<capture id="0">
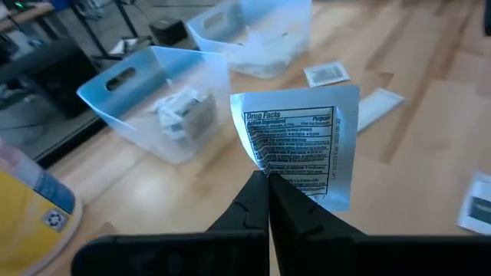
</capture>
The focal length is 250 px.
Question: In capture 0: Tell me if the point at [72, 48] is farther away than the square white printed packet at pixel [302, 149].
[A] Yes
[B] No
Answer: A

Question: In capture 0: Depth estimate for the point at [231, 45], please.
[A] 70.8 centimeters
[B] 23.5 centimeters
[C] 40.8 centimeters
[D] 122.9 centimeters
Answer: C

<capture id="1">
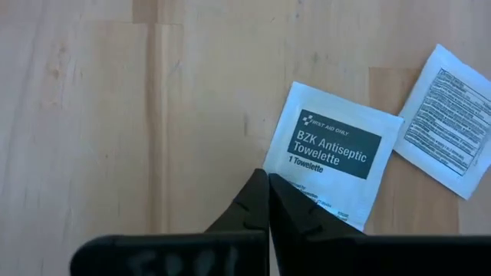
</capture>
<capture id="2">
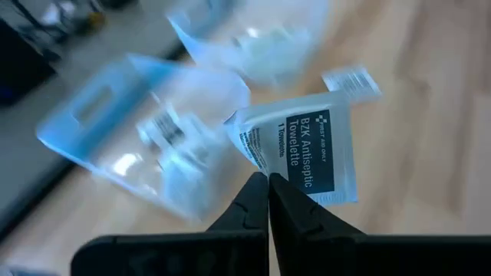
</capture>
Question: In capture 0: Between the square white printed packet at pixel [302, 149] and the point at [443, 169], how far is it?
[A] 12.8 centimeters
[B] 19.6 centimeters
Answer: B

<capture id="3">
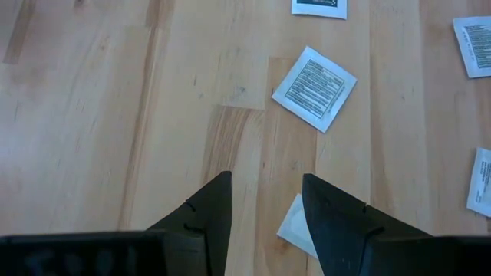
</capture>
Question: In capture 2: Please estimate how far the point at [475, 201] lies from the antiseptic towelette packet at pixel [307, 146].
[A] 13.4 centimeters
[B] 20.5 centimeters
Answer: B

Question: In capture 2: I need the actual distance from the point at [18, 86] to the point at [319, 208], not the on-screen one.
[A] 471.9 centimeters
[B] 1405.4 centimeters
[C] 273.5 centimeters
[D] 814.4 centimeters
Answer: C

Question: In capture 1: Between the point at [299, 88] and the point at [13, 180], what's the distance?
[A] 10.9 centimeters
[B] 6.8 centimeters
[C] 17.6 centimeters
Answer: A

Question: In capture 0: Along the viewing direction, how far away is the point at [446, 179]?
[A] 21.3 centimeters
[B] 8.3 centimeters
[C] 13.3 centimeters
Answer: A

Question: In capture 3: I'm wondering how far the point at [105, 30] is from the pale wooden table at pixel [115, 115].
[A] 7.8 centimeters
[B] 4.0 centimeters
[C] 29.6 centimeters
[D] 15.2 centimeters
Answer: A

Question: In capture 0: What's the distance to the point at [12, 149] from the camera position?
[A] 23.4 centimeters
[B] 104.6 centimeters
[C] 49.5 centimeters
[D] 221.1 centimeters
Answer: A

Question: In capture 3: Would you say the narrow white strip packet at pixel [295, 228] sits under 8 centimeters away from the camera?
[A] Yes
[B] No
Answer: B

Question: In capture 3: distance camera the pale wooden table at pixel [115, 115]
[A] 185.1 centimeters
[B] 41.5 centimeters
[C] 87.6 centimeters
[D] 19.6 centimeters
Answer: D

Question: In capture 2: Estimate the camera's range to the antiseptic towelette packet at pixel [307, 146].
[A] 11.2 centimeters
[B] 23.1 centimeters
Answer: A

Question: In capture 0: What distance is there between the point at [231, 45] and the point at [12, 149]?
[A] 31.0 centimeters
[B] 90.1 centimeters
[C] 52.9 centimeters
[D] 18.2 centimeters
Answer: A

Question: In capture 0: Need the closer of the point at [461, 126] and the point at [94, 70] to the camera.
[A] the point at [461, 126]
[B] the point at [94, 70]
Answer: A

